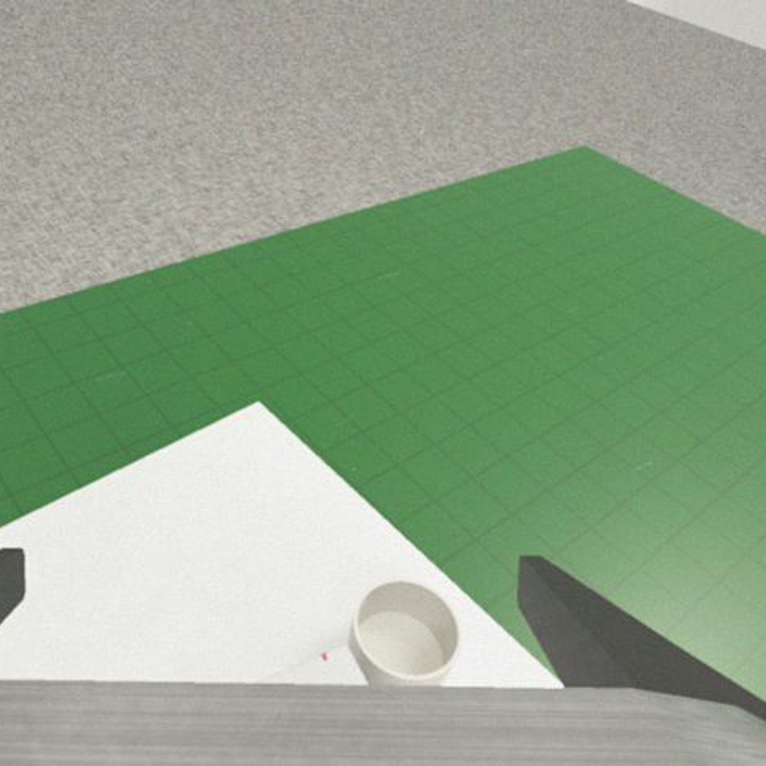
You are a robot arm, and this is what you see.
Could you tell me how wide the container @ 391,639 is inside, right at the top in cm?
3cm
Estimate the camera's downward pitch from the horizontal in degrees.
40 degrees
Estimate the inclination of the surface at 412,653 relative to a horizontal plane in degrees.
0 degrees
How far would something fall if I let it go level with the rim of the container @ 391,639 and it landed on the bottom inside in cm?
2cm
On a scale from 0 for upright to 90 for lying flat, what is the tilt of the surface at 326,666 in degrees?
90 degrees
